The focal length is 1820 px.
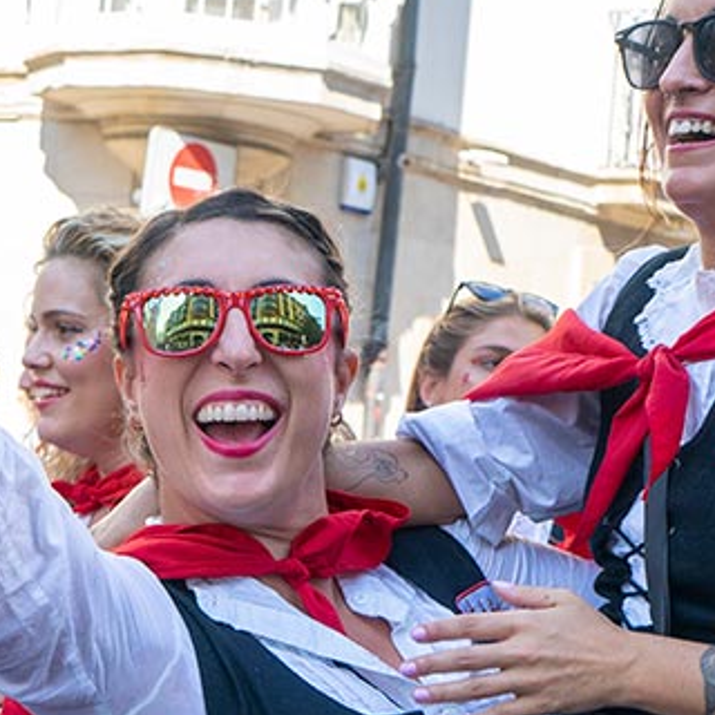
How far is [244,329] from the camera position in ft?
7.16

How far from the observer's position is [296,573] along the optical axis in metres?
2.17

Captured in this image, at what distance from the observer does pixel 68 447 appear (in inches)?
148

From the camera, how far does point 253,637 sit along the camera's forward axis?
6.71 feet

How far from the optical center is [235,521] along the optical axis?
2.20m

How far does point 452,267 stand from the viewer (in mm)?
13501

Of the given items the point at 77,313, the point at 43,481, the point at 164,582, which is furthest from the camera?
the point at 77,313

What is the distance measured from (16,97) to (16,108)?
0.09m

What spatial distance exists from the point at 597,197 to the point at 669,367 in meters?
12.6

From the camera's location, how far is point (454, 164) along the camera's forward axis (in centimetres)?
1336

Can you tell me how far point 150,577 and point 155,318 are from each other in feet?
1.26

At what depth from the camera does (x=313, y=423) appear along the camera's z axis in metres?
2.26

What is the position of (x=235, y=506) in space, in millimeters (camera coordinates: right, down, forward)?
(-144, 176, 2153)

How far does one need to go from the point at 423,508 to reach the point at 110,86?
9863 millimetres

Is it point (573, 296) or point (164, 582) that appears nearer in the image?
point (164, 582)

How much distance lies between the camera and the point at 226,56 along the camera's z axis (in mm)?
11823

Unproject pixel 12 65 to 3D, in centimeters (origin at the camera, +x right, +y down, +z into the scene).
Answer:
(-240, -202, 1278)

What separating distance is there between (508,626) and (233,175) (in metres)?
10.7

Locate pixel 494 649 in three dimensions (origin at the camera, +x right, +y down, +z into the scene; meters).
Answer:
(0.13, 0.28, 1.76)

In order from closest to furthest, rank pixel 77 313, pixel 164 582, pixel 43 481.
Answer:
1. pixel 43 481
2. pixel 164 582
3. pixel 77 313

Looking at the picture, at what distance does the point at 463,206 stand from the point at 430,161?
580mm

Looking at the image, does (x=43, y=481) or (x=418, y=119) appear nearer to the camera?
(x=43, y=481)

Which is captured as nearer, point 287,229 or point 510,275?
point 287,229
